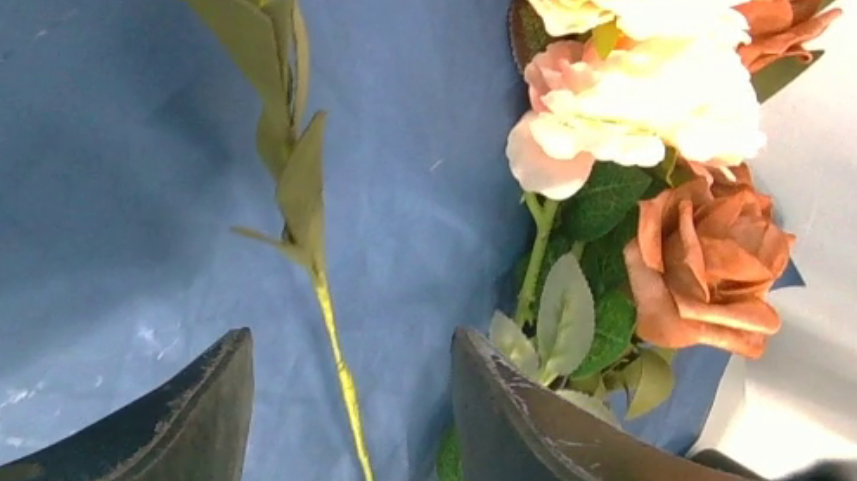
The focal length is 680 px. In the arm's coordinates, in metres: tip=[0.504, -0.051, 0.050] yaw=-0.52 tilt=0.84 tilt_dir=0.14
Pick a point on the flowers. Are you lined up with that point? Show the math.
Flowers: at (648, 59)
Where the gripper would land if it went straight down: (257, 296)
Offset right in the image ≈ 0.101 m
Offset up in the image ≈ 0.055 m
Image right, in the arm's axes = (cos(yaw), sin(yaw)) = (cos(-0.52), sin(-0.52)) = (0.868, -0.497)
Image up, in the arm's axes = (-sin(yaw), cos(yaw)) = (0.497, 0.868)
Move = offset right · image right + offset up · image up = 0.101 · (0.868, -0.497) + 0.055 · (0.497, 0.868) = (0.115, -0.002) m
Target = tip + move = (0.504, -0.051) + (0.115, -0.002) = (0.619, -0.053) m
Distance to move = √(0.115² + (-0.002)²) = 0.115 m
Lined up (within 0.02 m)? 0.115 ≥ 0.02, so no
